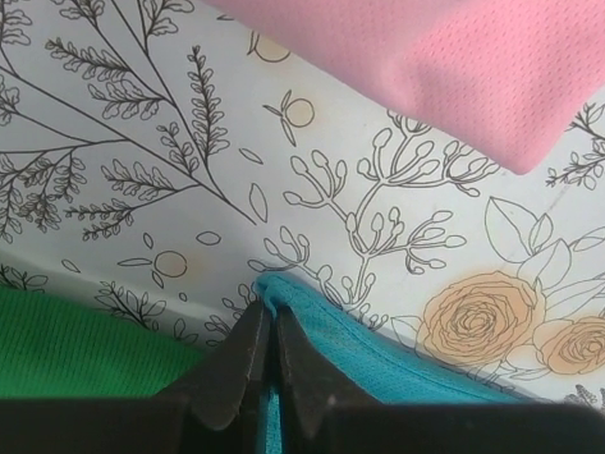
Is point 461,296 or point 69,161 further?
point 461,296

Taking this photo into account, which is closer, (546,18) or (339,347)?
(546,18)

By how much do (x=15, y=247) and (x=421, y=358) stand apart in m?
0.128

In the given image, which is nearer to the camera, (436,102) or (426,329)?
(436,102)

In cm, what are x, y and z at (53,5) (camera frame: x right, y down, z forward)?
(-5.2, -4.6, 10.3)

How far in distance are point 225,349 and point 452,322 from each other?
0.280ft

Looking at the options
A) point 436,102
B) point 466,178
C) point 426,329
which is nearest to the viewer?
point 436,102

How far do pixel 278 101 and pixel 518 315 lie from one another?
102 mm

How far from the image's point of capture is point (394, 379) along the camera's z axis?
160 millimetres

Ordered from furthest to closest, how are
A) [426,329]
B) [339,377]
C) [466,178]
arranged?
1. [426,329]
2. [466,178]
3. [339,377]

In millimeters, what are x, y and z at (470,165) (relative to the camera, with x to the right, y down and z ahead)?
(43, -16, 132)

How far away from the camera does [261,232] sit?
136 millimetres

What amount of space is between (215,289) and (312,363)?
0.186ft

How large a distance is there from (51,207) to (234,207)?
0.047 metres

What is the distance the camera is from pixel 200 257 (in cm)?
13.8

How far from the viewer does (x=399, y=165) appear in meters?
0.130

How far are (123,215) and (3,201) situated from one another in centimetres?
3.0

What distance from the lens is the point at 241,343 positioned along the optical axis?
107 mm

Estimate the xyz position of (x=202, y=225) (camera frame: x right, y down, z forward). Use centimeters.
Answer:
(-2.7, 0.0, 13.3)

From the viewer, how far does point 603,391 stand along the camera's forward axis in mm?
183

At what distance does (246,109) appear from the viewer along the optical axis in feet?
0.389

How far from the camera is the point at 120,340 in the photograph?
0.135 m

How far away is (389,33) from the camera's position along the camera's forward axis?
0.096 metres
